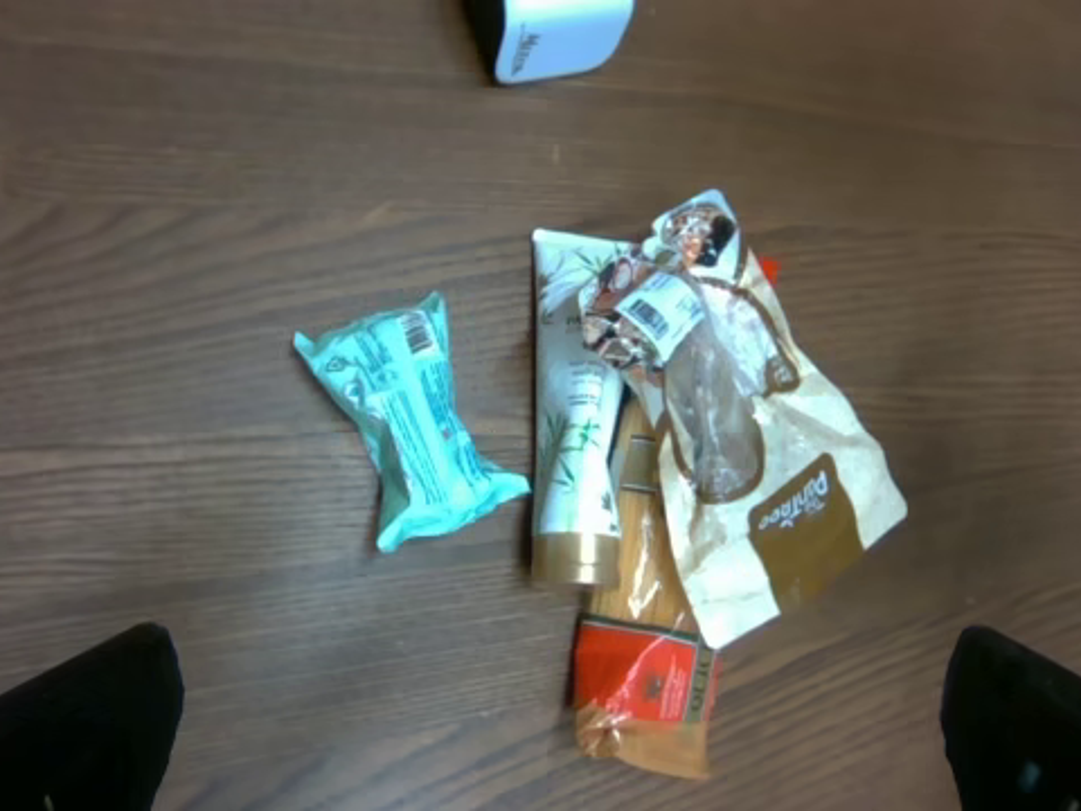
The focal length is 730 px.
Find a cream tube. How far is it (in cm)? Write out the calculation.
Location: (579, 384)
Edges: (536, 407), (617, 410)
Apparent size = √((617 - 536)² + (410 - 407)²) = 81 px
True size ≈ 4.5 cm
Distance from the camera = focal length × true size / apparent size = 730 × 4.5 / 81 = 40.6 cm
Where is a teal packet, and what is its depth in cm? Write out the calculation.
Location: (379, 361)
Edges: (370, 316), (458, 529)
Apparent size = √((458 - 370)² + (529 - 316)²) = 230 px
True size ≈ 12.0 cm
Distance from the camera = focal length × true size / apparent size = 730 × 12.0 / 230 = 38.1 cm
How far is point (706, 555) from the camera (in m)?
0.38
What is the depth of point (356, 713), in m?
0.37
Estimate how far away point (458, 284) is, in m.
0.43
